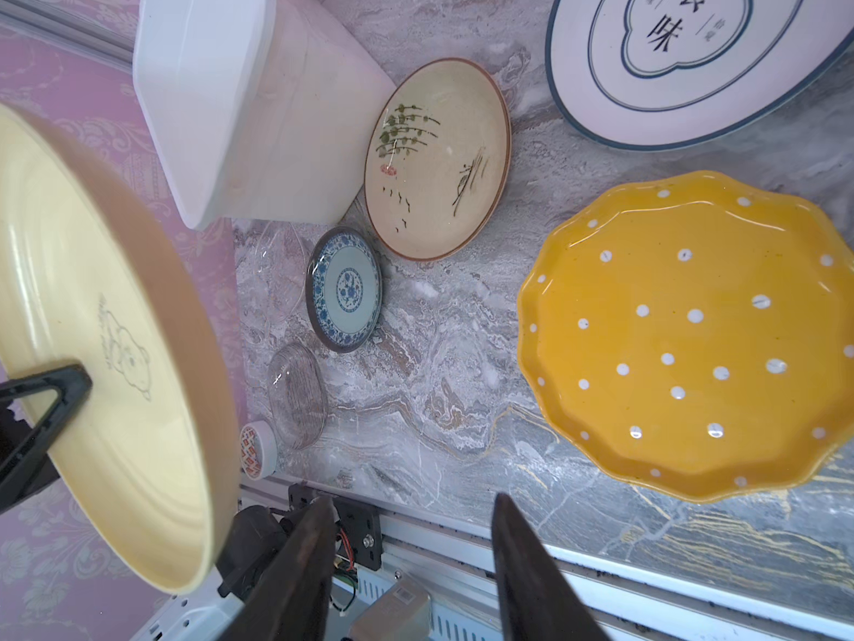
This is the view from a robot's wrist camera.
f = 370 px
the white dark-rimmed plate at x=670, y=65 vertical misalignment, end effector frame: 11.2cm up
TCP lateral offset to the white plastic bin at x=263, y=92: 12.0cm left
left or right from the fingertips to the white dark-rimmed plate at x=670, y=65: right
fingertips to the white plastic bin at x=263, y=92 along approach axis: 29.0cm
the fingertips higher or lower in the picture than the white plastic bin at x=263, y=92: lower
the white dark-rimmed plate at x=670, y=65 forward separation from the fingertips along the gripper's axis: 23.0cm
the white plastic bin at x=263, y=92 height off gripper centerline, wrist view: 9.9cm up
